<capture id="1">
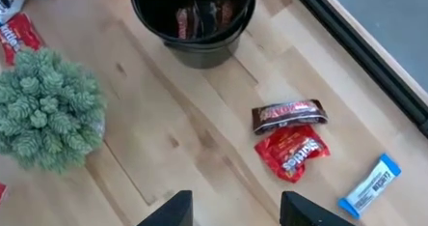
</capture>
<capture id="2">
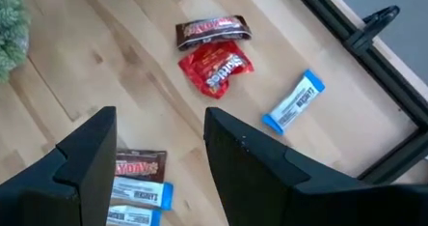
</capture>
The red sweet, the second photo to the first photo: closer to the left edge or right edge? Right edge
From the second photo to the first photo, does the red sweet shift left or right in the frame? Right
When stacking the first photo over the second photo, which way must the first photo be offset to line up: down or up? Up
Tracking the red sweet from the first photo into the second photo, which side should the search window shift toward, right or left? Left
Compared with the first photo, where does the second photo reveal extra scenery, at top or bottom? Bottom
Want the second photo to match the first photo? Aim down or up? Up
